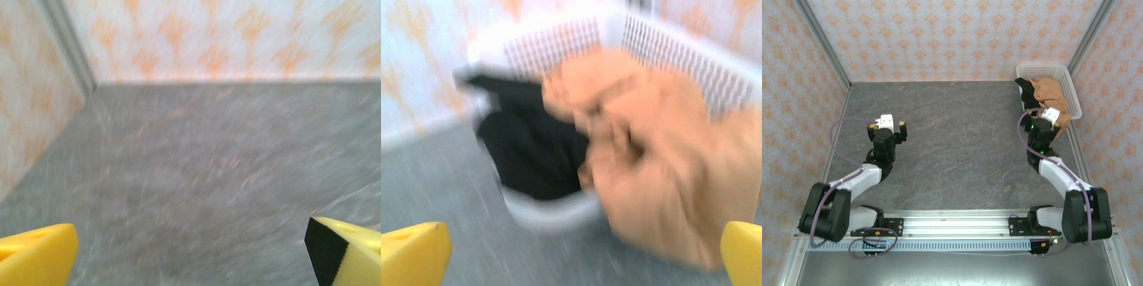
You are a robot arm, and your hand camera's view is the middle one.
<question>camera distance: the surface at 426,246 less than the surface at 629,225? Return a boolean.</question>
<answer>True</answer>
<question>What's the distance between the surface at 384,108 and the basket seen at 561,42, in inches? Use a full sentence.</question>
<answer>The segment joining the surface at 384,108 and the basket seen at 561,42 has a length of 11.6 in.</answer>
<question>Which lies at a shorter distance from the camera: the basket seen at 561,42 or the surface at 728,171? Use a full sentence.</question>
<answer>Of the surface at 728,171 and the basket seen at 561,42, the one nearer the lens is the surface at 728,171.</answer>
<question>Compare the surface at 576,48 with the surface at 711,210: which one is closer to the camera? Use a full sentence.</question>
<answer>In this photo, of the surface at 576,48 and the surface at 711,210, the one closer to the camera is the surface at 711,210.</answer>
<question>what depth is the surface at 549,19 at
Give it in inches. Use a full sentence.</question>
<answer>In camera coordinates, the surface at 549,19 has a depth of 17.0 in.</answer>
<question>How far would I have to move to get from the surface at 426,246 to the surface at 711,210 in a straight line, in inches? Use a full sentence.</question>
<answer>The actual distance between the surface at 426,246 and the surface at 711,210 is close to 7.1 in.</answer>
